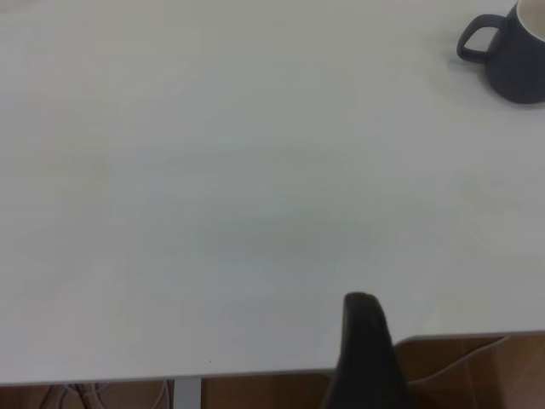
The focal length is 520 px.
how much deeper in the frame is point (37, 84) than point (498, 292)
A rough figure will do. Reply in plain English.
Depth difference is 0.12 metres.

Relative to the camera, is point (451, 353) nearer than point (178, 187)? Reply YES or NO.
NO.

What's the camera's distance to point (212, 221)? A rough figure will do. Reply in plain English.
0.50 metres from the camera.

